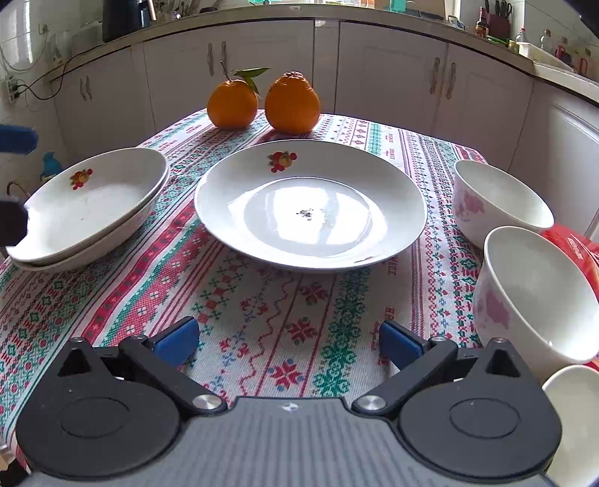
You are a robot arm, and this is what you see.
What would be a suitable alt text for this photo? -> A black gripper faces a kitchen table set with white dishes and two oranges on a patterned tablecloth.
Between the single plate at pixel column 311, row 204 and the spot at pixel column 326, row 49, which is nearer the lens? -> the single plate at pixel column 311, row 204
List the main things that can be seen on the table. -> Plates, bowls, two oranges, a patterned tablecloth and something red
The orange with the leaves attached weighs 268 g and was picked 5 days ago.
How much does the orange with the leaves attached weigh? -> The orange with the leaves attached weighs 268 g.
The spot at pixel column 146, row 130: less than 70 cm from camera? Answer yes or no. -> no
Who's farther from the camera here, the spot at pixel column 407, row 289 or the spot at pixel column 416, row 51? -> the spot at pixel column 416, row 51
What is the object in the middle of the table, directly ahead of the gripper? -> It is a round white plate with a small red flower design near its rim.
